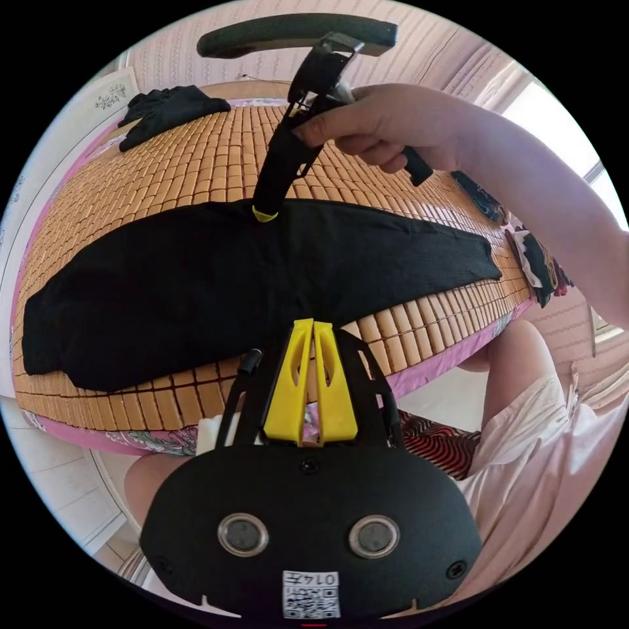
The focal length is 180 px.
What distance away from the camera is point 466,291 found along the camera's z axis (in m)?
0.329

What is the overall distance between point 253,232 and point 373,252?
0.585 ft

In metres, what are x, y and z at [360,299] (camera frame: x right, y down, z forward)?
(0.057, -0.030, 0.241)

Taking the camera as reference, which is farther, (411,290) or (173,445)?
(411,290)

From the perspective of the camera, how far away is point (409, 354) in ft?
0.811

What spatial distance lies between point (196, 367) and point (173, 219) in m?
0.215

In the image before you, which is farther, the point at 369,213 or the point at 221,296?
the point at 369,213

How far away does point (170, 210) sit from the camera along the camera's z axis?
196 mm

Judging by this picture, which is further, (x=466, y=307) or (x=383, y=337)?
(x=466, y=307)

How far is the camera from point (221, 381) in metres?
0.181

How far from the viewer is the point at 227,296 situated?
0.643 feet

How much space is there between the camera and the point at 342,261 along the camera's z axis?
0.813ft

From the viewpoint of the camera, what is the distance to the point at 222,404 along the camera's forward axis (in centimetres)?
17.4

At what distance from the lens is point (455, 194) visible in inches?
19.63

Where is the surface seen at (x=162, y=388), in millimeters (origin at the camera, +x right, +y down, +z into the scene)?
(-180, 78, 161)

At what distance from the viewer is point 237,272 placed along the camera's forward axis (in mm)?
206

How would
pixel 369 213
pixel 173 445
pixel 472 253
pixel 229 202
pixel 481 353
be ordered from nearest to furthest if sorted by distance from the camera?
1. pixel 173 445
2. pixel 229 202
3. pixel 369 213
4. pixel 472 253
5. pixel 481 353

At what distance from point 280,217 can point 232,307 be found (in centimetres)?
15.0

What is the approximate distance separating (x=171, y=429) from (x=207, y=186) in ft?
1.237

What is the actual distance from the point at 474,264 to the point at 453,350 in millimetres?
256

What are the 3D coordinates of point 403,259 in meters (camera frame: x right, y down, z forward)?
(0.147, -0.107, 0.284)

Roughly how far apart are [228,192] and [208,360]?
0.270 m

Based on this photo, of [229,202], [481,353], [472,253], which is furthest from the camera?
[481,353]
